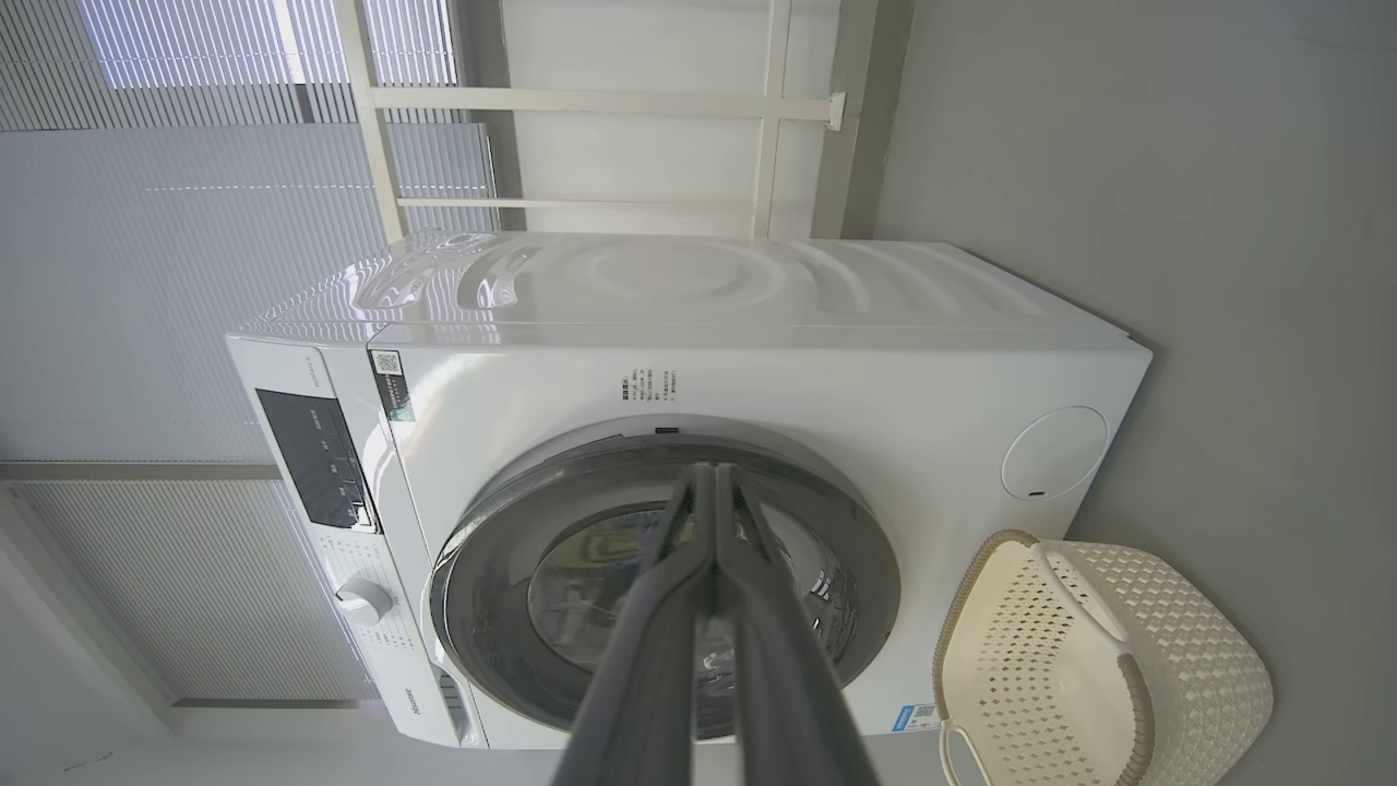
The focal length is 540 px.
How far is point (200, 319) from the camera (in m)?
1.25
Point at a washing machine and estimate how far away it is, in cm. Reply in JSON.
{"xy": [764, 349], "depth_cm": 42.7}
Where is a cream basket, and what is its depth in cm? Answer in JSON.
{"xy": [1091, 667], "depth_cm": 55.6}
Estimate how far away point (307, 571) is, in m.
1.63
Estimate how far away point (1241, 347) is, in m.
0.39
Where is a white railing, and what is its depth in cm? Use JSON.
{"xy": [600, 104], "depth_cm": 105.3}
